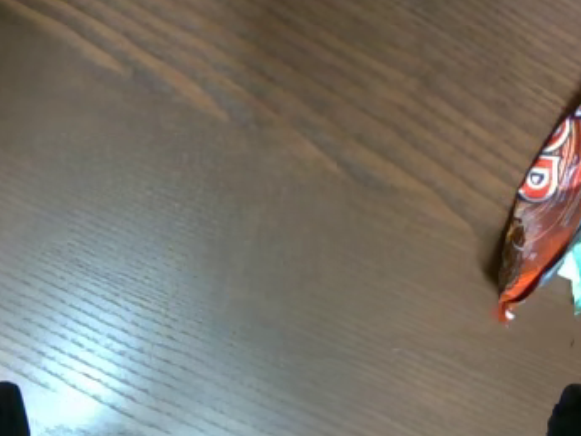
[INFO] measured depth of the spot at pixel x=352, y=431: 33.6 cm.
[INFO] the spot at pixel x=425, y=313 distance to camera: 33.5 cm.
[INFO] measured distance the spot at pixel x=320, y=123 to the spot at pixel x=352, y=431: 18.8 cm.
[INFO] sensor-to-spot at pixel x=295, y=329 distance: 32.6 cm.
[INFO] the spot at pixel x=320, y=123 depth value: 31.8 cm.
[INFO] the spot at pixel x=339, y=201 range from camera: 32.3 cm.
